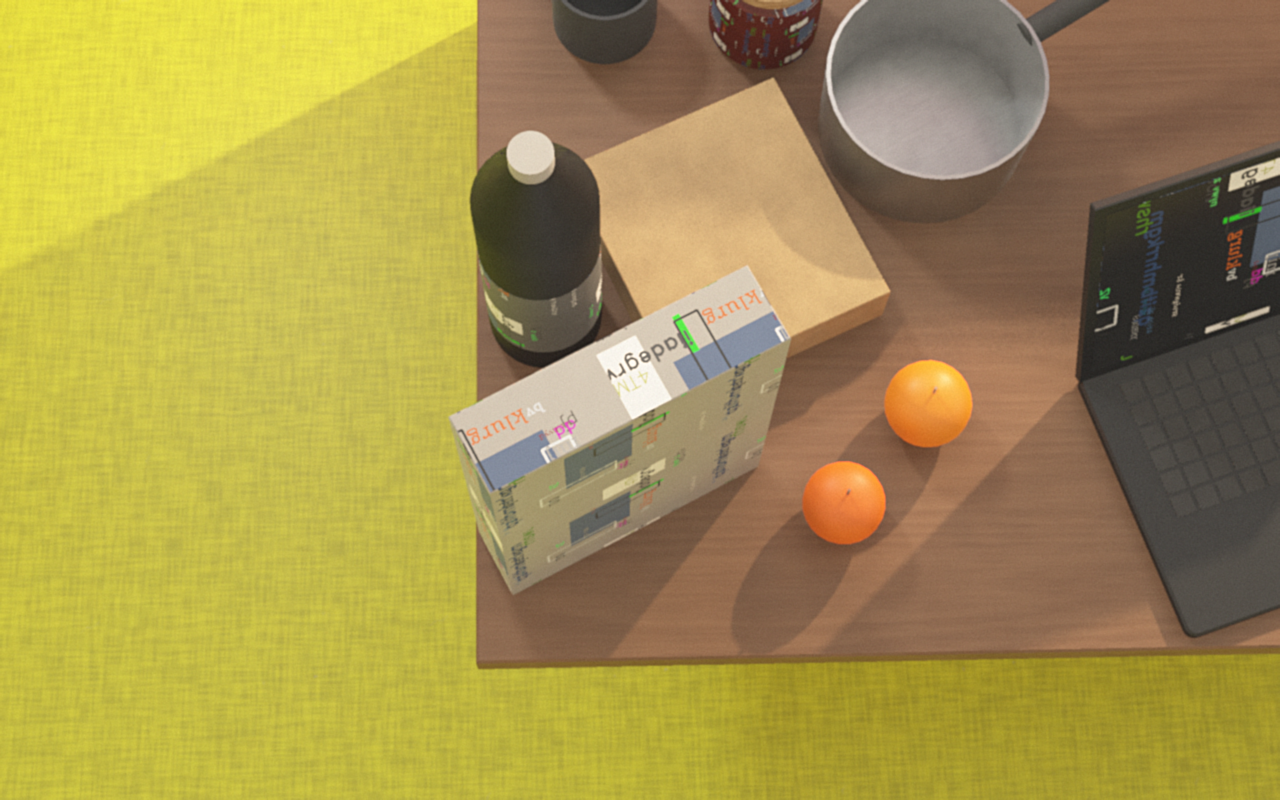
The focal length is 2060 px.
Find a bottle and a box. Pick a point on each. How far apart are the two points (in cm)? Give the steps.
Bottle: at (539, 249), depth ≈ 137.0 cm
Box: at (733, 217), depth ≈ 158.1 cm
Offset across the image ≈ 14.4 cm
Depth offset = 158.1 - 137.0 = 21.1 cm
Distance = √(offset across the image² + depth offset²) = √(14.4² + 21.1²) = 25.5 cm
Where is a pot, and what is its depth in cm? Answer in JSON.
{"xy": [935, 101], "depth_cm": 166.6}
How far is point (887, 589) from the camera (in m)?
1.552
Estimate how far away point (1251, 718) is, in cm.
216.2
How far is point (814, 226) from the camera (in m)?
1.580
